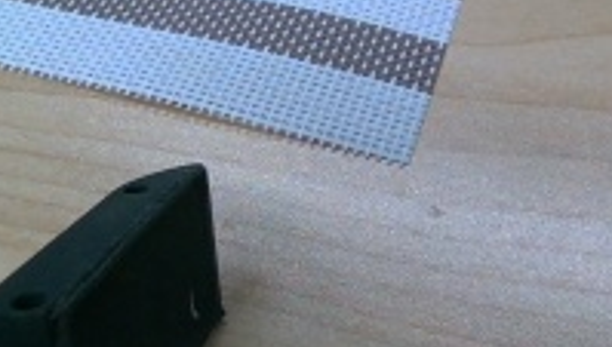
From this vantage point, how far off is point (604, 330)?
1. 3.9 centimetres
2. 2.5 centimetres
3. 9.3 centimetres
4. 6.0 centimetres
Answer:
3.
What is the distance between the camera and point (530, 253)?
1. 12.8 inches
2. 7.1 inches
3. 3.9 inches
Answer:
3.
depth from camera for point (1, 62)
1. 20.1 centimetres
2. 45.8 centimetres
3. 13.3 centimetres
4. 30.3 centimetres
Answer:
3.
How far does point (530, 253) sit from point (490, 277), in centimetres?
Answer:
0.8 centimetres.
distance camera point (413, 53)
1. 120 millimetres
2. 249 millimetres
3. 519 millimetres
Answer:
1.
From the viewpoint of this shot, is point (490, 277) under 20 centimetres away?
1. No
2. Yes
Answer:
2.
